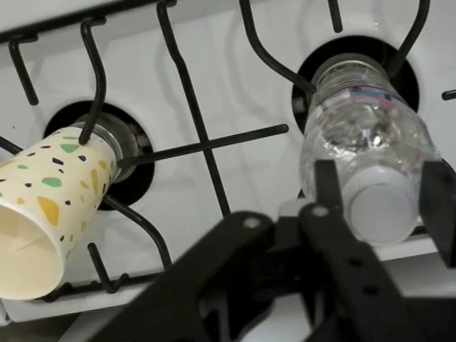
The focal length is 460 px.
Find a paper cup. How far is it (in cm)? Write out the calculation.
Pixel: (49, 185)
Edges: (1, 164), (62, 276)
Span in pixels = sqrt((62 - 1)**2 + (276 - 164)**2) = 128 px
True span ~ 8.3 cm
Depth = focal length * true span / span in pixels = 460 * 8.3 / 128 = 29.8 cm
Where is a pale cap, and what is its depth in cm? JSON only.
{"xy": [382, 215], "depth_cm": 16.7}
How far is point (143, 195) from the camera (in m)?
0.41
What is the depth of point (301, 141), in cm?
37.7
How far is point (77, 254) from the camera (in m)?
0.41
